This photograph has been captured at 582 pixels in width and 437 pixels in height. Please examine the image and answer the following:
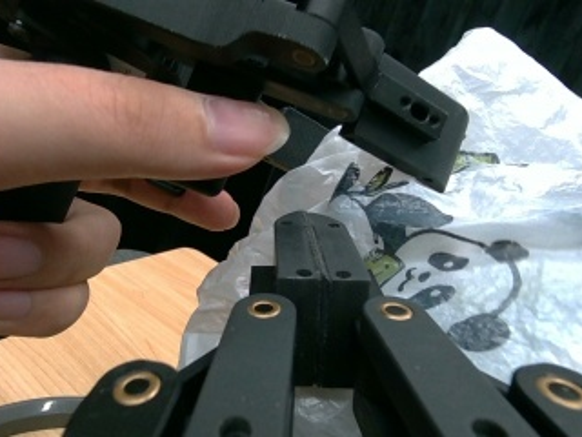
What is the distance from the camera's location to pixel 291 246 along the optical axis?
11.7 centimetres

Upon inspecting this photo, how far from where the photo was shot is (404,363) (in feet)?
0.237

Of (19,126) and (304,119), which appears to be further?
(304,119)

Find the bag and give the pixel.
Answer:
(522, 210)

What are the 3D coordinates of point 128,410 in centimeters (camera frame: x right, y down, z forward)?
(-2.6, 3.1, 6.1)

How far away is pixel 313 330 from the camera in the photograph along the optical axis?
98 millimetres

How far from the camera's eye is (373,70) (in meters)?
0.079

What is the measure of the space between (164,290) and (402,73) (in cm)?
50.6

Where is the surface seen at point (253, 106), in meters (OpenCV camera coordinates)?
(-0.008, -0.022, 0.079)

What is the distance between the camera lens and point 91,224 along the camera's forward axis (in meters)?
0.097

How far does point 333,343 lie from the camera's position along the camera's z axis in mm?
99

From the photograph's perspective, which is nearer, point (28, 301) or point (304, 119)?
point (28, 301)

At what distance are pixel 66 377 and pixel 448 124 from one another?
395mm

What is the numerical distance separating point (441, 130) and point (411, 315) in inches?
2.12

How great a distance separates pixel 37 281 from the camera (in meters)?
0.085

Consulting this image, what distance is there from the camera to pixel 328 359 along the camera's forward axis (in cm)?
9.9

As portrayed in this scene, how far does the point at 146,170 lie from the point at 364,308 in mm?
56

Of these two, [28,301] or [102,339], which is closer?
[28,301]
